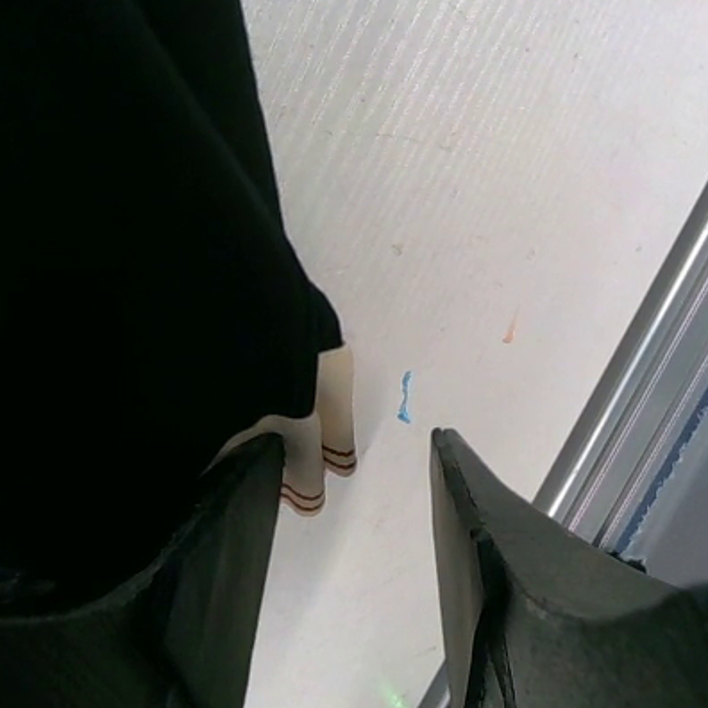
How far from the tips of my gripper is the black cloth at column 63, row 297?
Approximately 67 mm

